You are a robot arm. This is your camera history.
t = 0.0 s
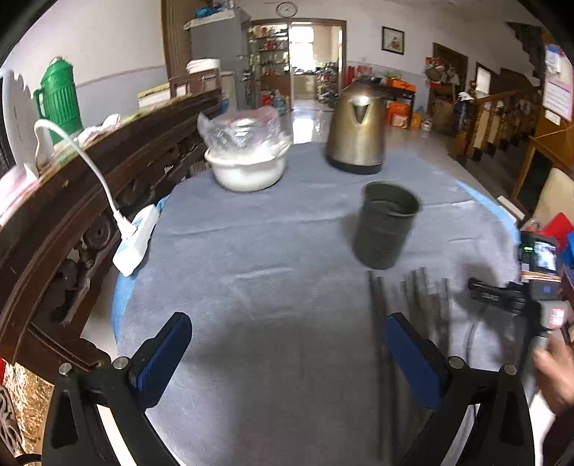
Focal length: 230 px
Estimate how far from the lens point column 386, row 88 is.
3.08 m

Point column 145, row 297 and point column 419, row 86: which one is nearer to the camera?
Point column 145, row 297

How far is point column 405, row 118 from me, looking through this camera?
3.26 m

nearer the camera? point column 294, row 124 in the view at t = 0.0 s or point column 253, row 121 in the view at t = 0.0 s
Point column 253, row 121 in the view at t = 0.0 s

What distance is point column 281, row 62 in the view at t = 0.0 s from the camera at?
3.47 m

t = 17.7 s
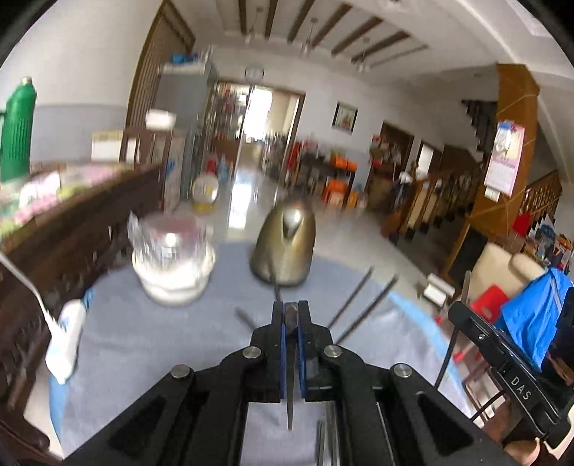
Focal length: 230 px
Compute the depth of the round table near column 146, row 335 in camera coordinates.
0.32 m

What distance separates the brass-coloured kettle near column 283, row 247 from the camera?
0.54 m

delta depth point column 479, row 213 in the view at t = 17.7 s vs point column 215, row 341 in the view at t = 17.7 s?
1.22 m

